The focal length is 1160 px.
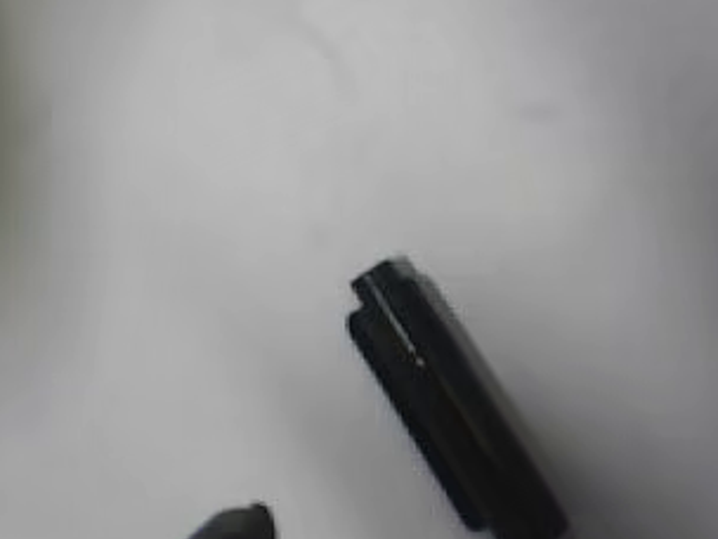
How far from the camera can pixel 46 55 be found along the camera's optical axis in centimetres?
18.9

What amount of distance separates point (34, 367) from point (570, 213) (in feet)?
0.291

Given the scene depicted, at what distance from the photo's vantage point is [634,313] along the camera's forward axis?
0.172 metres

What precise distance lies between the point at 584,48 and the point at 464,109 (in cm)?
2.0

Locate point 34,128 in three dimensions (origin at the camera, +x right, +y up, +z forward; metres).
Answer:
(-0.050, 0.022, 0.191)

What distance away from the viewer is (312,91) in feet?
0.592

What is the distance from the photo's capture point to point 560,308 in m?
0.174

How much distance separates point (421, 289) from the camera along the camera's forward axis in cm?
17.8

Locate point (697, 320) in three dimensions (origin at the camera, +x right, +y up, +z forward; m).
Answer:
(0.051, -0.008, 0.170)

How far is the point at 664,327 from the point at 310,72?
0.218ft

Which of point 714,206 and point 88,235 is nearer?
point 714,206

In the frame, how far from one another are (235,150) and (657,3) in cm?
6.8

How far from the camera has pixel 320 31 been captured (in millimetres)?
180

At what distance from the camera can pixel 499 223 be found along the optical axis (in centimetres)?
17.5

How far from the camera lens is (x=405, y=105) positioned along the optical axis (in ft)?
0.582

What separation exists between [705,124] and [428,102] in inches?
1.64

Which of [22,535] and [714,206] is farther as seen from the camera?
[22,535]

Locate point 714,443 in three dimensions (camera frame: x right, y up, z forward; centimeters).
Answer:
(5.3, -2.6, 17.0)

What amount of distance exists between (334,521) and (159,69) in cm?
7.5

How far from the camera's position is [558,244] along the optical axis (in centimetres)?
17.4
